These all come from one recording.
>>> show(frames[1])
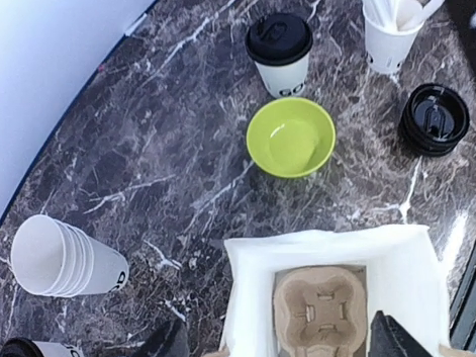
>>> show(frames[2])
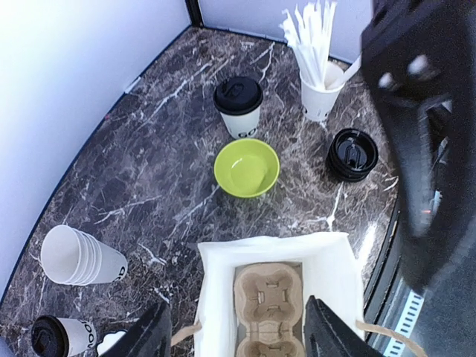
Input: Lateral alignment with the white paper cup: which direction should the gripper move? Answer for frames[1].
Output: right
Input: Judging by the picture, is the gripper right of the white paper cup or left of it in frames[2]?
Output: left
